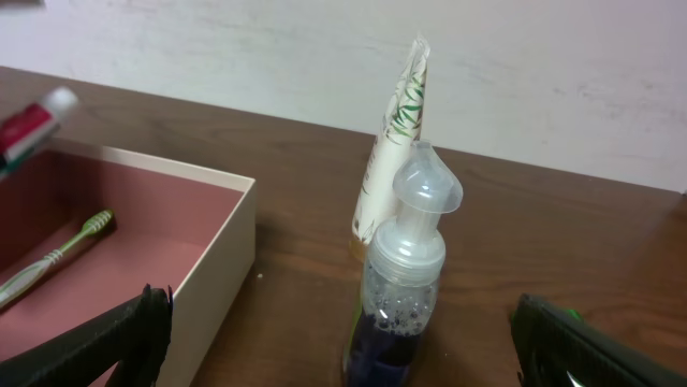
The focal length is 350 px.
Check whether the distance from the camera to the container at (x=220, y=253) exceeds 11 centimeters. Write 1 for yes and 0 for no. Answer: 1
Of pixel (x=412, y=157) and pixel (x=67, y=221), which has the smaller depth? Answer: Pixel (x=412, y=157)
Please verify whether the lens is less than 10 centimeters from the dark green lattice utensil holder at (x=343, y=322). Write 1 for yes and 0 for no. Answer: I can't answer that: there isn't a dark green lattice utensil holder in the photo.
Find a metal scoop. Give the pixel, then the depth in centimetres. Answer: I can't see the metal scoop here.
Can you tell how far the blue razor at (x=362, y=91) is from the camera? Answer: I can't tell, because I don't see any blue razor.
